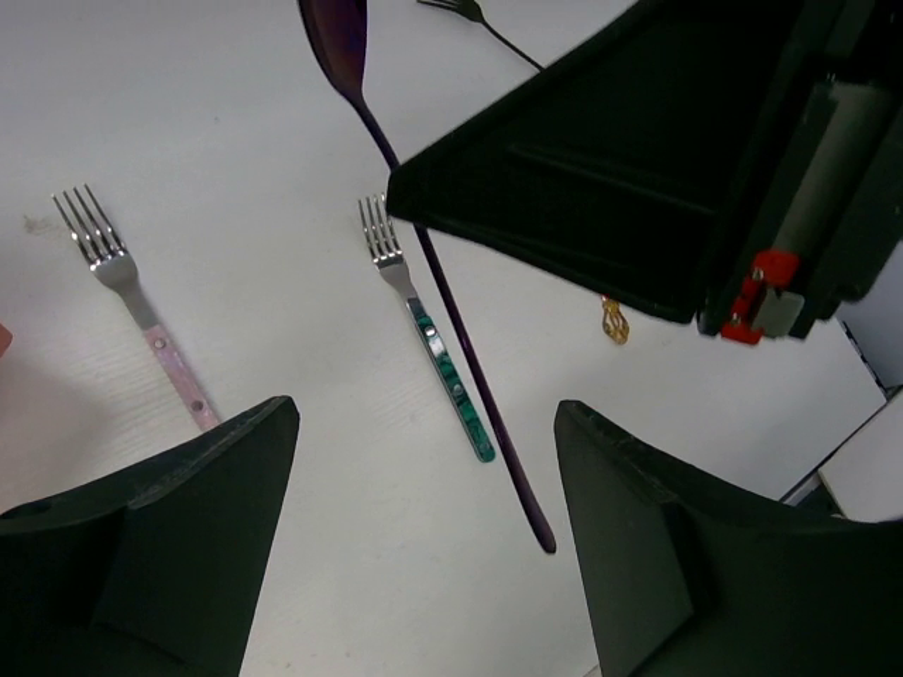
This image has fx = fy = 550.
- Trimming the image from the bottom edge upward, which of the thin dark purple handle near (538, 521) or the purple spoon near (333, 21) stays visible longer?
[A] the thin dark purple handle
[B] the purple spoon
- B
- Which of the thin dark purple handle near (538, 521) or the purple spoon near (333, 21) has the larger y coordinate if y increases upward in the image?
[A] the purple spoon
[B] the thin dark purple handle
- A
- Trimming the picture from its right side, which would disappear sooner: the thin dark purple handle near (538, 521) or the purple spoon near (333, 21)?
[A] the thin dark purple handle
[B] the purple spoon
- A
